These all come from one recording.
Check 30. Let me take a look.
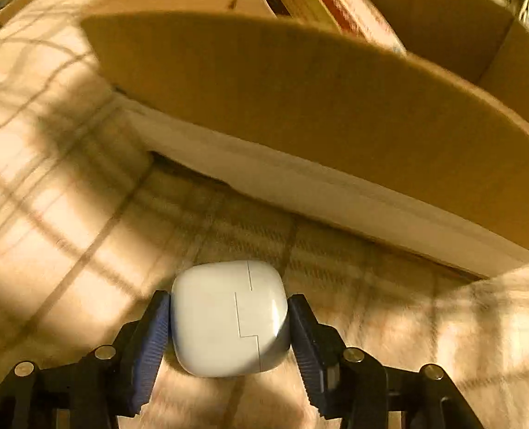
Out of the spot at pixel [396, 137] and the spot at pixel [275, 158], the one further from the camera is the spot at pixel [275, 158].
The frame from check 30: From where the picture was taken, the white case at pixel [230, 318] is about 0.099m away.
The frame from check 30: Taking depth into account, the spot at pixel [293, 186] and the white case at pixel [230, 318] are 0.055m apart.
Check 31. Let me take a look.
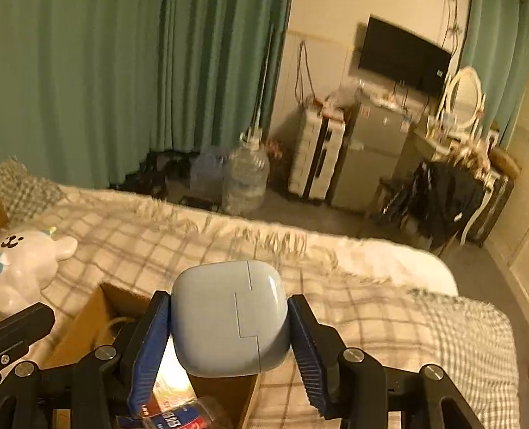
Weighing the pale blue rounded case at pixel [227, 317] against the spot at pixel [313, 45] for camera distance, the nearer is the pale blue rounded case at pixel [227, 317].
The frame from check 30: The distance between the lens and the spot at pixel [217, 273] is 0.109m.
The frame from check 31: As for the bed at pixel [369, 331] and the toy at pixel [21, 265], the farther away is the bed.
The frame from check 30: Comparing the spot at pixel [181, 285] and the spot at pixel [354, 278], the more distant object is the spot at pixel [354, 278].
